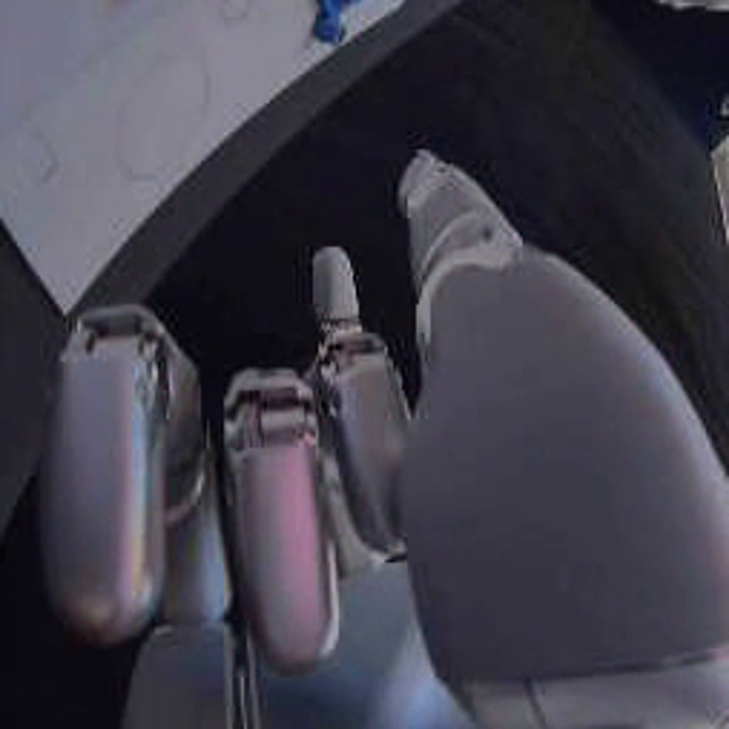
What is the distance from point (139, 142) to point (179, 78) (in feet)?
0.111

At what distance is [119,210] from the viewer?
0.195 meters

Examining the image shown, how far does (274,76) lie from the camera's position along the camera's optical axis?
0.256 meters

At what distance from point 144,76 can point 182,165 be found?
0.248 feet

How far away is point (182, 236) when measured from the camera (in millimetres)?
299

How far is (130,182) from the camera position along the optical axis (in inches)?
7.51

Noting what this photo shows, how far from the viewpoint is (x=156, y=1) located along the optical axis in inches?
5.05

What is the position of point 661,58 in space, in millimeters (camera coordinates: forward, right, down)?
(1676, 1850, -1595)

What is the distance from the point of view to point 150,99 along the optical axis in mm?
166

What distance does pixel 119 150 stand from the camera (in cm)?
16.8

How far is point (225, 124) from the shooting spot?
0.243m

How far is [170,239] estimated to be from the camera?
0.284m

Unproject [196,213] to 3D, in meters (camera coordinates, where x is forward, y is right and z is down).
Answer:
(0.300, -0.141, -0.096)

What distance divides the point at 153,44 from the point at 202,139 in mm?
86

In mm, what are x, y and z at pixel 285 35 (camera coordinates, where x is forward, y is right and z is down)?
(234, -63, -181)
